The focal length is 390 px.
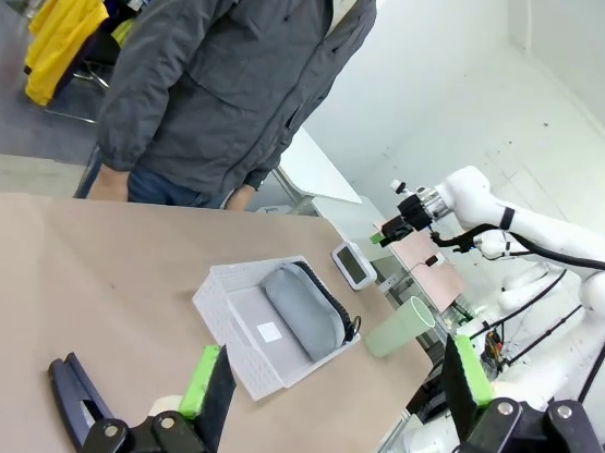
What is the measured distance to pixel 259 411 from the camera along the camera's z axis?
55.3 cm

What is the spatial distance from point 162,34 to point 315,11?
293mm

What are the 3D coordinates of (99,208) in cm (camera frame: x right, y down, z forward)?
(-34.2, -3.3, 60.5)

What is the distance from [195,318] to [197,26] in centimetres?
47.1

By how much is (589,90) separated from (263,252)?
3.575 m

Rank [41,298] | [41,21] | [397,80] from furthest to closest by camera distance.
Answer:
[397,80] → [41,21] → [41,298]

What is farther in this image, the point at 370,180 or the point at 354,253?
the point at 370,180

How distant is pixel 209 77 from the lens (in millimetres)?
671

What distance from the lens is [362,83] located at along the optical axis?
2.974 meters

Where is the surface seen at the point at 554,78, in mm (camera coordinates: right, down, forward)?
(2571, -1558, 3289)

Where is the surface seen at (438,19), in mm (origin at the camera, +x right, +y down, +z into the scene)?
(1059, -1656, 2697)

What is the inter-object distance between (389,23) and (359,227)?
151.6 centimetres

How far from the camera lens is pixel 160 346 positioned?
51.1cm

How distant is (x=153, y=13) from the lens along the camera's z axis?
21.43 inches

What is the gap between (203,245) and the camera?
749mm

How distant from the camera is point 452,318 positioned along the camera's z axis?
2170 millimetres

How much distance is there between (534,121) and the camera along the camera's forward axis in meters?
3.438

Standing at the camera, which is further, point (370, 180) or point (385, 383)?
point (370, 180)

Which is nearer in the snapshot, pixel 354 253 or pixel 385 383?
pixel 385 383

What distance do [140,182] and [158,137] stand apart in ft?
0.396

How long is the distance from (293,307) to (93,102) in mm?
2899

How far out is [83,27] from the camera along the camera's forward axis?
1.964 meters

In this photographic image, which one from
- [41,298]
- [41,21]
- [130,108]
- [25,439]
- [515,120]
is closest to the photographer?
[25,439]
